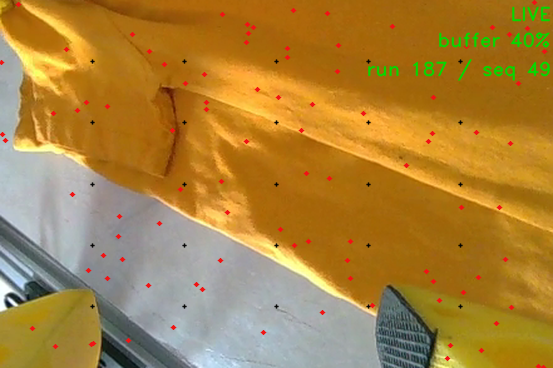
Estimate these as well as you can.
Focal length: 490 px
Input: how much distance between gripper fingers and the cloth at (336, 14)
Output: approximately 171 mm
